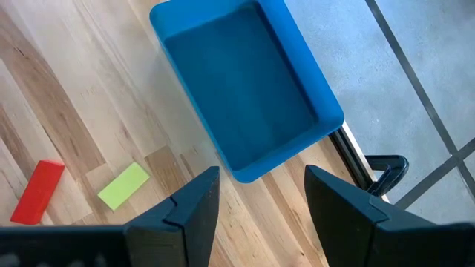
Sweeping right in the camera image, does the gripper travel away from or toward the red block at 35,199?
away from
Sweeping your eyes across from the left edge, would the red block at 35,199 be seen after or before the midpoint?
before
